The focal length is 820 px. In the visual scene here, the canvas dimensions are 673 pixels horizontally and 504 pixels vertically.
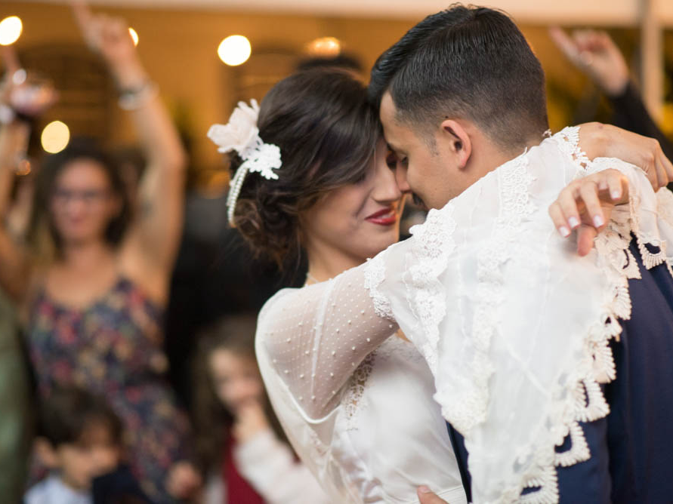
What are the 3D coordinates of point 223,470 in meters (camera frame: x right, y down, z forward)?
(-0.45, 0.87, 3.27)

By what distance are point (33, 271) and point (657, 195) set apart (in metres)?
2.75

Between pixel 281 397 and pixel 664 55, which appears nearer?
pixel 281 397

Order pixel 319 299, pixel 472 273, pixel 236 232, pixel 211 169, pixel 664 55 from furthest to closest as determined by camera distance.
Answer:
pixel 211 169 → pixel 664 55 → pixel 236 232 → pixel 319 299 → pixel 472 273

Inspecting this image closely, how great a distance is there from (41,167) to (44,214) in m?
0.20

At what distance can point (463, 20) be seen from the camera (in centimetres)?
156

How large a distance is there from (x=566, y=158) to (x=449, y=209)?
0.22 meters

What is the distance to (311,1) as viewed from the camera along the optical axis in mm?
3449

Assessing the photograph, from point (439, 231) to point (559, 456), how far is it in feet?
1.31

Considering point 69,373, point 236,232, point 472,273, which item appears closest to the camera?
point 472,273

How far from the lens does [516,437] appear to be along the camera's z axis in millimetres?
1224

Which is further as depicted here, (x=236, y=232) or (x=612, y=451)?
(x=236, y=232)

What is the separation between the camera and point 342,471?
1.89 m

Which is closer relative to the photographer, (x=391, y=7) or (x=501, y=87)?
(x=501, y=87)

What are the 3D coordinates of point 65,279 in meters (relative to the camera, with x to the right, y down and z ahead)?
(-1.12, 0.11, 3.41)

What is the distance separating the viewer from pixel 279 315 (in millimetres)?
1822

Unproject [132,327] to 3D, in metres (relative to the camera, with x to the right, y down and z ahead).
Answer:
(-0.81, 0.30, 3.29)

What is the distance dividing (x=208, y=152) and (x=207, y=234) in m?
2.03

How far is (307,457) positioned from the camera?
196 centimetres

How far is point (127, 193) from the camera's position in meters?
3.59

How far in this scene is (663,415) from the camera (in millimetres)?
1301

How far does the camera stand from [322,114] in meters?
1.90

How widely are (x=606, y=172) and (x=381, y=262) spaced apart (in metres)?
0.43
